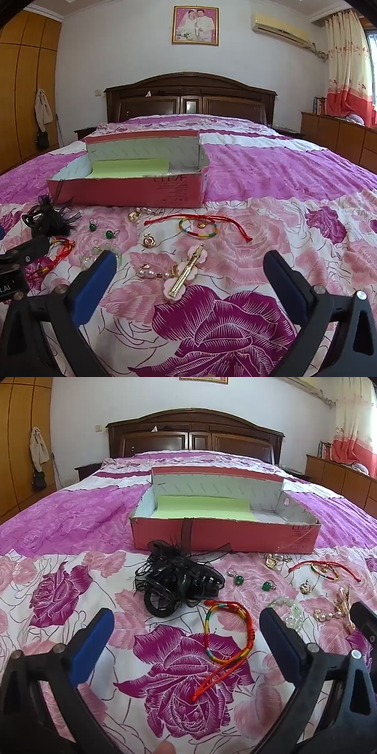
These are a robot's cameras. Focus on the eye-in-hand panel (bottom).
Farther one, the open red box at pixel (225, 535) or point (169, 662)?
open red box at pixel (225, 535)
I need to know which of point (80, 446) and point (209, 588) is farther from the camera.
point (80, 446)
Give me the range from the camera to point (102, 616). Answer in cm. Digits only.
9.4
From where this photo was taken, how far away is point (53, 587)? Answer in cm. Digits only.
16.3
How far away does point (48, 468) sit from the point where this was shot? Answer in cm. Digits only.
146.4
